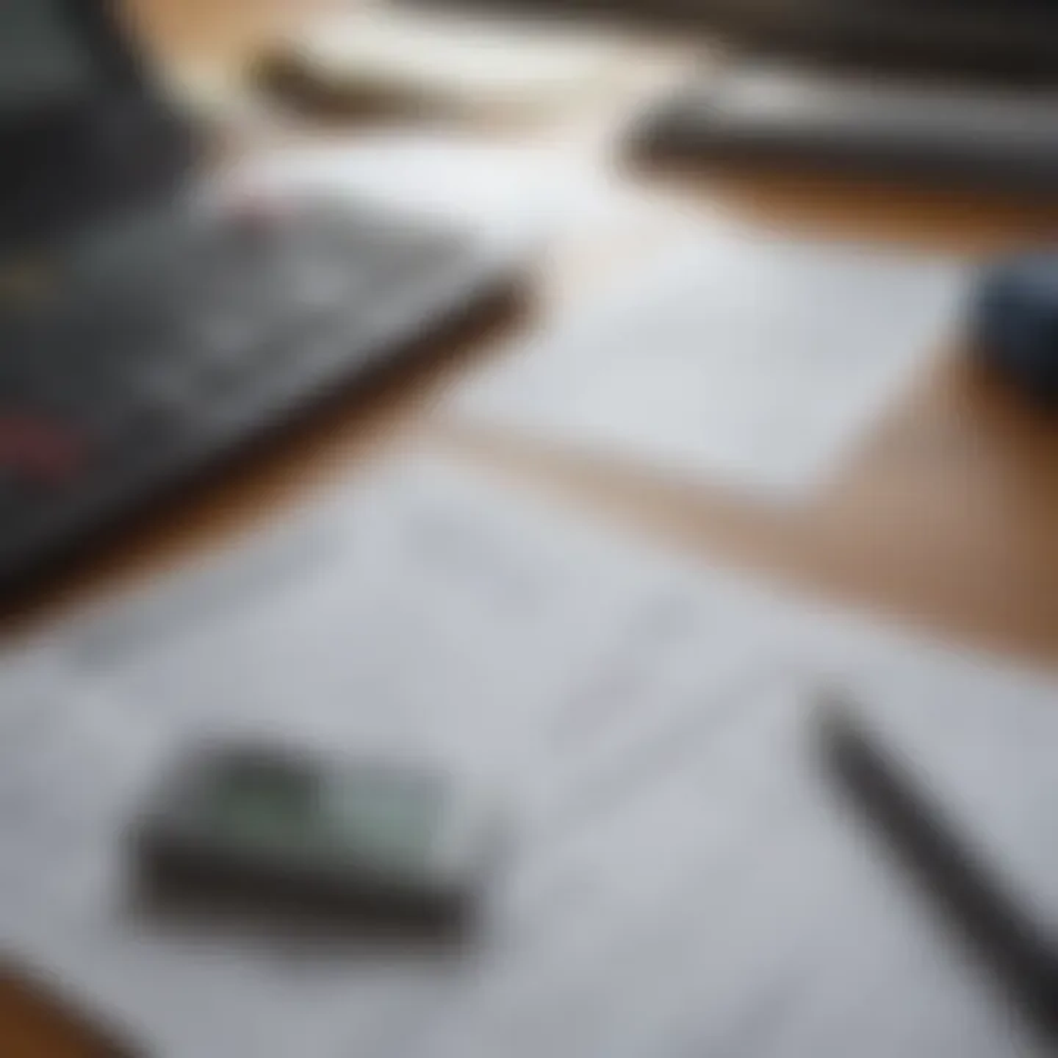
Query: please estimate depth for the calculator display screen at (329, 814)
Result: approximately 87.0 cm
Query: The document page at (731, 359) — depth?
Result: approximately 116.4 cm
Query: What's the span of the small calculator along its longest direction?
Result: approximately 10.2 cm
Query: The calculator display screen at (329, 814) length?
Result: approximately 6.6 cm
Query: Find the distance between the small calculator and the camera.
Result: approximately 86.3 cm
